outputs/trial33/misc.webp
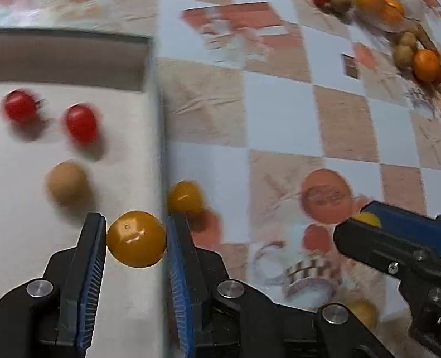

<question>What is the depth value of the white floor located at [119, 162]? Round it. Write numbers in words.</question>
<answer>Twenty centimetres</answer>
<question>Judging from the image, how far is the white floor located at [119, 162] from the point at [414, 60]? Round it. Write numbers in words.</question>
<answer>Thirty-four centimetres</answer>
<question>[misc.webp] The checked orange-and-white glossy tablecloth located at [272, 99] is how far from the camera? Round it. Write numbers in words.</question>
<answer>Twenty-six centimetres</answer>
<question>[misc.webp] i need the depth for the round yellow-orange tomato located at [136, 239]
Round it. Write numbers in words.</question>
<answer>Twelve centimetres</answer>
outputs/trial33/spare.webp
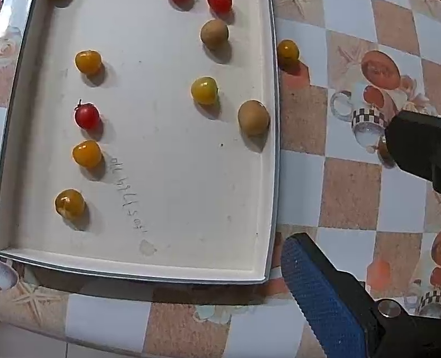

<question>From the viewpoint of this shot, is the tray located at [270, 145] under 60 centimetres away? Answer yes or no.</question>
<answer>Yes</answer>
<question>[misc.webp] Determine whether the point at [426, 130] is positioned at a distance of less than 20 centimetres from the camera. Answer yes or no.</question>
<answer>No</answer>
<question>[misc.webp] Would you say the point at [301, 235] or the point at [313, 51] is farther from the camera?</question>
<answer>The point at [313, 51]</answer>
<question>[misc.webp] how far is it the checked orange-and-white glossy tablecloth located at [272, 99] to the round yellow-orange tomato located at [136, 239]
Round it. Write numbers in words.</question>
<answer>Eighteen centimetres</answer>
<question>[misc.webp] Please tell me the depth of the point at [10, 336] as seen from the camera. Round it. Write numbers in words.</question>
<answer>Six centimetres</answer>
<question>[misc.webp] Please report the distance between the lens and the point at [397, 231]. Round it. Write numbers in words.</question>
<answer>Sixteen centimetres</answer>
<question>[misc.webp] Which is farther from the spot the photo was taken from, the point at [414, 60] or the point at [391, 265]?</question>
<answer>The point at [414, 60]</answer>
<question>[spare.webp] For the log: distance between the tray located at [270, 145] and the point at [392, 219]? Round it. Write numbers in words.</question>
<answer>Fifteen centimetres</answer>
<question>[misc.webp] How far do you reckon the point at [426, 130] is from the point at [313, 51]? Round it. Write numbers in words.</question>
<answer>Sixteen centimetres</answer>
